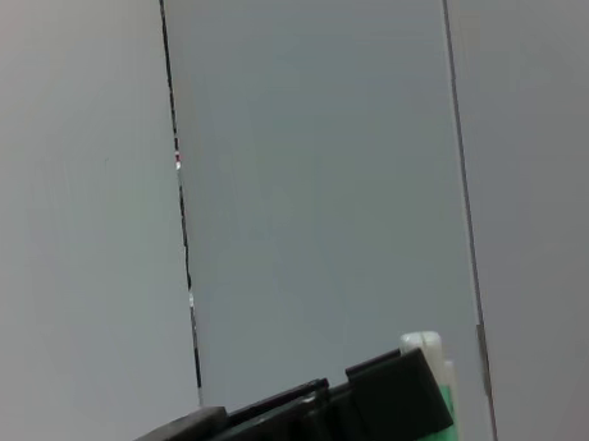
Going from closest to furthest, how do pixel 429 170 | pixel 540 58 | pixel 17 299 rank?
pixel 540 58 → pixel 429 170 → pixel 17 299

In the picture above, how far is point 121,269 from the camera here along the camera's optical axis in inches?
31.34

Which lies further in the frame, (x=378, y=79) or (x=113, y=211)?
(x=113, y=211)

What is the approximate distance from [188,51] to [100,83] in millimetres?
97

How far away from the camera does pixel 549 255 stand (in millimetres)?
462

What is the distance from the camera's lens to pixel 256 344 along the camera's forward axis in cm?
73.7

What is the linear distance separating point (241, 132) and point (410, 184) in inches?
9.14

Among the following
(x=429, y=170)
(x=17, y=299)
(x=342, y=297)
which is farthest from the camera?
(x=17, y=299)

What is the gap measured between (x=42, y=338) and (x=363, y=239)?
34.7 cm

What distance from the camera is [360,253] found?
1.974 ft

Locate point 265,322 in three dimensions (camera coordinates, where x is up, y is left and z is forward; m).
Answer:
(-0.095, 0.027, 0.720)

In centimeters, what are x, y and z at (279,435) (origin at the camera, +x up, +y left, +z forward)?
(-4.3, 0.3, 15.5)

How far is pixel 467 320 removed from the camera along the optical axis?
0.517 meters

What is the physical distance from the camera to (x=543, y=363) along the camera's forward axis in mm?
471

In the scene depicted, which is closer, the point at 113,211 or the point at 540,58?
the point at 540,58

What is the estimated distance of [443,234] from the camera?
0.529m

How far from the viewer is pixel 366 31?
0.579 m

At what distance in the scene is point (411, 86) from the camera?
1.790 feet

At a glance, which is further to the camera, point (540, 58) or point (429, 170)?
point (429, 170)

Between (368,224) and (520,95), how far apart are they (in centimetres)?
16.4

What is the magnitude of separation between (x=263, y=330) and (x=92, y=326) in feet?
0.591

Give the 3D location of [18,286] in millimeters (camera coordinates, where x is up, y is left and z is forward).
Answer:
(-64, 263, 739)

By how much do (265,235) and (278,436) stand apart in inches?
21.89
